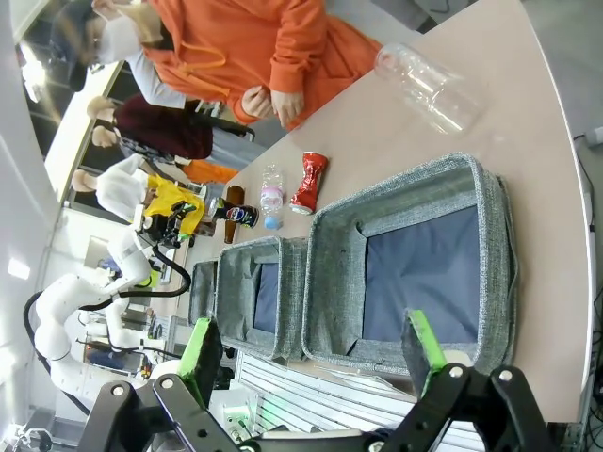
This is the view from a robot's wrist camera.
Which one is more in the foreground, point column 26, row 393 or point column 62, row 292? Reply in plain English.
Point column 62, row 292 is in front.
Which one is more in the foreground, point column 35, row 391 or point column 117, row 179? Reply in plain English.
Point column 117, row 179 is in front.
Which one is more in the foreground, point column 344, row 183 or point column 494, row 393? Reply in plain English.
Point column 494, row 393 is in front.
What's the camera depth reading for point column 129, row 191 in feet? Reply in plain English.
It's about 8.2 feet away.
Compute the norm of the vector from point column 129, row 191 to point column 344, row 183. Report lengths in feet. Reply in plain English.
Best guess: 7.8 feet.
